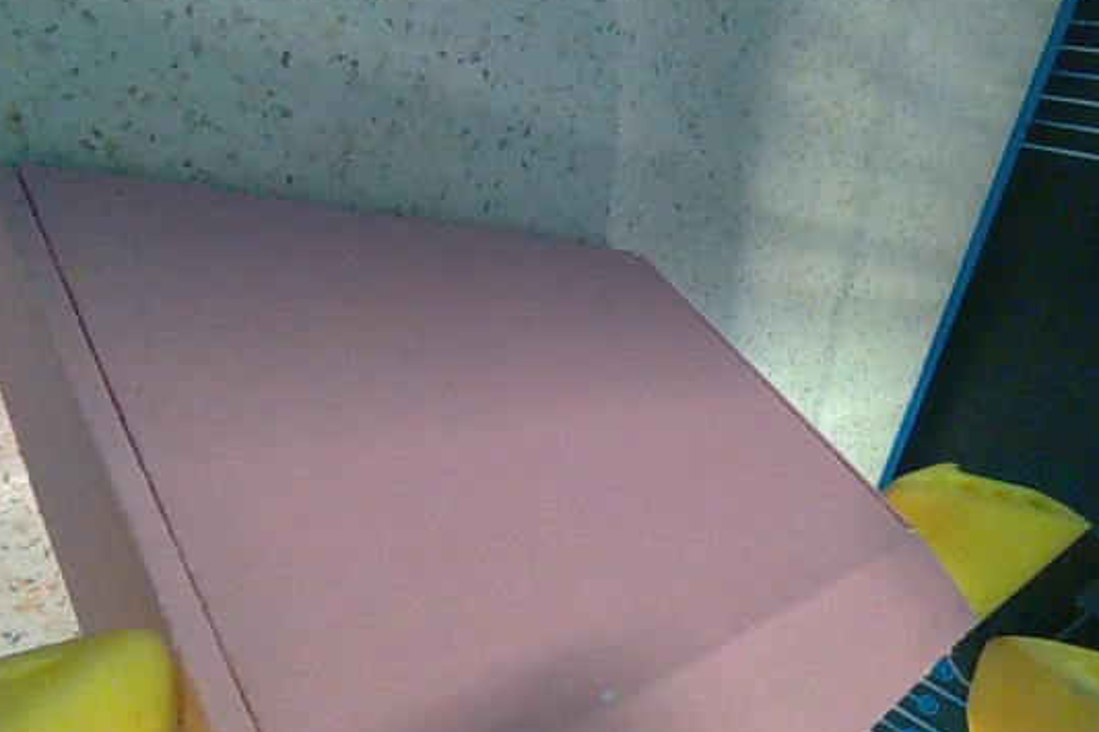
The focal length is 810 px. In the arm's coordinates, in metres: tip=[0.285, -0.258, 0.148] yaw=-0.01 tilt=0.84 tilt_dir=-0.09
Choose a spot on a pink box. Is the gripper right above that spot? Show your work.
Pink box: at (471, 530)
Where the gripper would land: (337, 502)
Offset right in the picture ≈ 0.018 m
Offset up in the picture ≈ -0.013 m
Picture right, in the arm's axes = (cos(yaw), sin(yaw)) = (cos(-0.01), sin(-0.01)) = (1.000, -0.010)
Picture up, in the arm's axes = (-sin(yaw), cos(yaw)) = (0.010, 1.000)
Move = offset right × picture right + offset up × picture up = 0.018 × (1.000, -0.010) + (-0.013) × (0.010, 1.000) = (0.018, -0.013) m
Goal = tip + move = (0.285, -0.258) + (0.018, -0.013) = (0.303, -0.271) m
Length of the move = √(0.018² + (-0.013)²) = 0.022 m
Lined up (within 0.02 m)? 0.022 ≥ 0.02, so no
